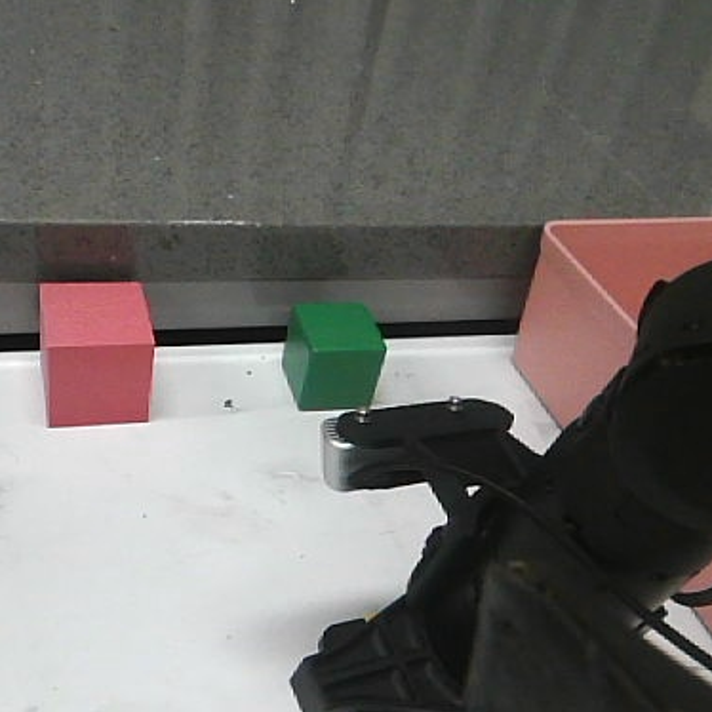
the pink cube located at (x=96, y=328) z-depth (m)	0.521
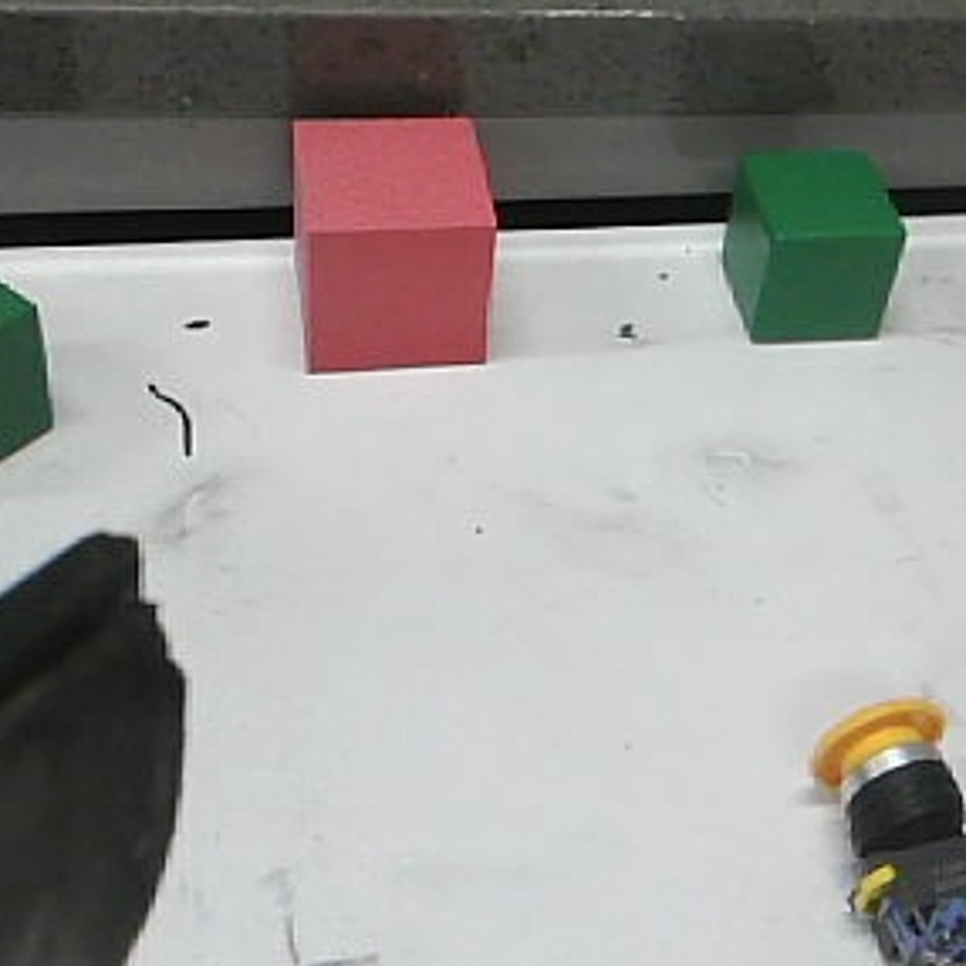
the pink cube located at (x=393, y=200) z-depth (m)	0.523
